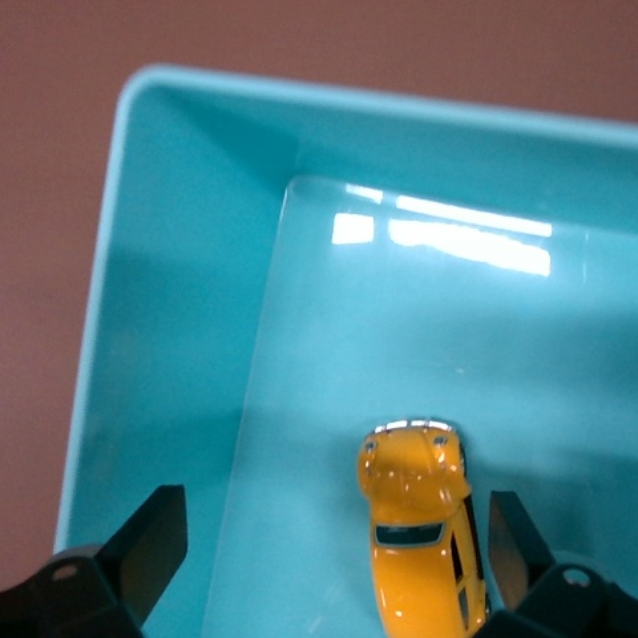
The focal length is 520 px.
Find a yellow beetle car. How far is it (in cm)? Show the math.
Position in the image: (424, 544)
Edge pixels: (371, 538), (474, 522)
Apparent size = √((474 − 371)² + (538 − 522)²) = 104 px
Actual size ≈ 4.4 cm
Depth = focal length × actual size / apparent size = 520 × 4.4 / 104 = 22.0 cm
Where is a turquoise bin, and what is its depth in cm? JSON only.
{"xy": [330, 262], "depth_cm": 25.5}
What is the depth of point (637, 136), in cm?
12.2
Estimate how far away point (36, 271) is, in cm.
30.8
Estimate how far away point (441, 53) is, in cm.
23.3
